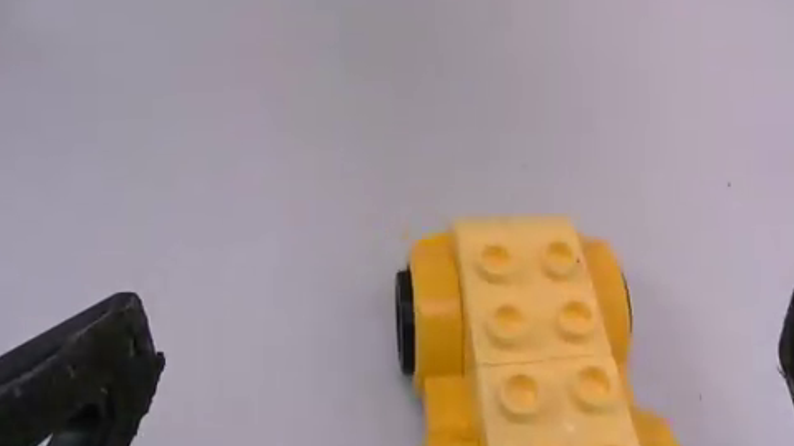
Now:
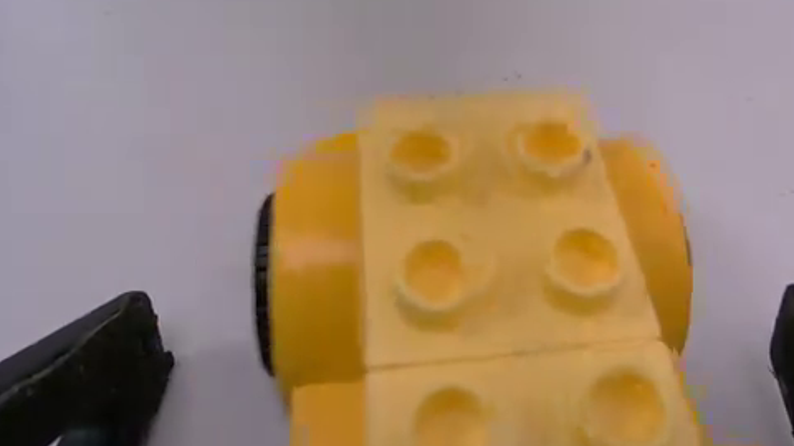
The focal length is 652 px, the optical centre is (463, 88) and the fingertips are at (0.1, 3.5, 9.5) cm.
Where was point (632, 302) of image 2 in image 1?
[598, 338]
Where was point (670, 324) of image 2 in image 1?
[617, 347]
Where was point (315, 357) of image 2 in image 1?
[439, 360]
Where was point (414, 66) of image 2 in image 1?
[463, 172]
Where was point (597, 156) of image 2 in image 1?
[583, 261]
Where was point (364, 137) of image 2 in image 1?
[463, 246]
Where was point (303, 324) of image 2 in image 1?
[434, 344]
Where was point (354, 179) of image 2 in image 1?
[454, 266]
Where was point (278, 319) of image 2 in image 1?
[419, 342]
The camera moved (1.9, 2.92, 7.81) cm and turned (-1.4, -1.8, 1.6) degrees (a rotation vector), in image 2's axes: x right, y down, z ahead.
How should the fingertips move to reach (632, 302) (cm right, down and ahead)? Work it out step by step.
Match in image 1: (598, 338)
Lens distortion: small, but the parallax is too slight for a reliable depth
Depth by eye ≈ 7.0 cm
Right of the camera = (x - centre x) * depth / focal length = (632 - 463) * 7.0 / 652 = 1.8 cm
Down from the camera = (y - centre y) * depth / focal length = (302 - 88) * 7.0 / 652 = 2.3 cm
Offset = (right, down, depth) - fingertips = (1.8, 2.3, 7.0) - (0.1, 3.5, 9.5) = (1.7, -1.2, -2.5) cm
Between the fingers? no
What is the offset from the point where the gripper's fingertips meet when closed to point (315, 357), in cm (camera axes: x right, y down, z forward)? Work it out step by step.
Match in image 1: (439, 360)
Lens distortion: small
With the camera's turn undone = (439, 360) rotated by (1.4, 1.8, -1.6) degrees = (467, 342)
Disparity in x = 467 - 315 = 152 px
Pixels from centre = 467 - 463 = 4 px
Depth = (focal length * move right - pixels from centre * move ahead) / disparity = (652 * 1.9 - 4 * 7.81) / 152 = (1238.8 - 31.24) / 152 = 1207.56 / 152 = 7.9 cm
Right of the camera = (x - centre x) * depth / focal length = (315 - 463) * 7.9 / 652 = -1.8 cm
Down from the camera = (y - centre y) * depth / focal length = (357 - 88) * 7.9 / 652 = 3.3 cm
Offset = (right, down, depth) - fingertips = (-1.8, 3.3, 7.9) - (0.1, 3.5, 9.5) = (-1.9, -0.2, -1.6) cm
Between the fingers? yes
